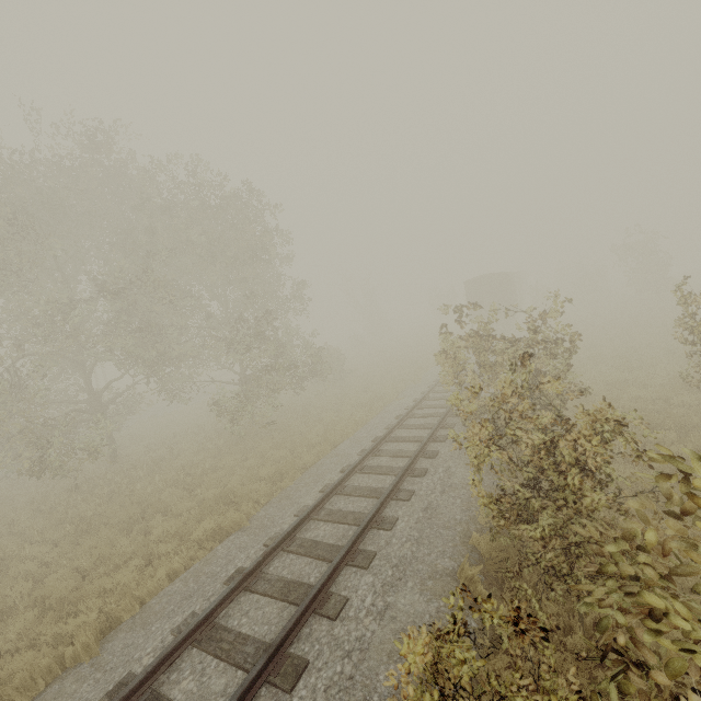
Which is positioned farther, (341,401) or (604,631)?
(341,401)

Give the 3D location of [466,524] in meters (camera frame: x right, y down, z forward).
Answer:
(2.28, 3.43, 6.92)

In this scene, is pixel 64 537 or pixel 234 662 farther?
pixel 64 537

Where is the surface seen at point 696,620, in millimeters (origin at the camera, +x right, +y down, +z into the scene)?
(2216, 1732, 2248)

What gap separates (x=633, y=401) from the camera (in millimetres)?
11812

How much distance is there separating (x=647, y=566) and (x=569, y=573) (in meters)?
2.50

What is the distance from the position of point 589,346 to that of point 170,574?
2125 centimetres

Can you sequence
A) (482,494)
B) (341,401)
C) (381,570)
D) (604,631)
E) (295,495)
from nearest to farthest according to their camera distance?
(604,631) → (482,494) → (381,570) → (295,495) → (341,401)

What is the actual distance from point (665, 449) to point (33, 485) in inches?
822

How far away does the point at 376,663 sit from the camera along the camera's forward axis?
15.1 feet

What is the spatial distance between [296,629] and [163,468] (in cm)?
1215

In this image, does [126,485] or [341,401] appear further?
[341,401]

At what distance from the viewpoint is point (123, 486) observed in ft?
42.5

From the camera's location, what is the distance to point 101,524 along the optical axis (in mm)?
10867

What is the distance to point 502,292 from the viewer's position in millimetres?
28344

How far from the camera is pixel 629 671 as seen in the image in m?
2.74

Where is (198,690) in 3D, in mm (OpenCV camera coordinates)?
(-1983, 4446, 4582)

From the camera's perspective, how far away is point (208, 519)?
8.96 meters

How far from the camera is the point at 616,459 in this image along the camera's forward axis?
29.0 feet

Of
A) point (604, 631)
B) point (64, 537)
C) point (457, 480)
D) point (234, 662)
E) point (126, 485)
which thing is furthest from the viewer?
point (126, 485)

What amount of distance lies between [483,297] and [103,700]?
97.5 feet
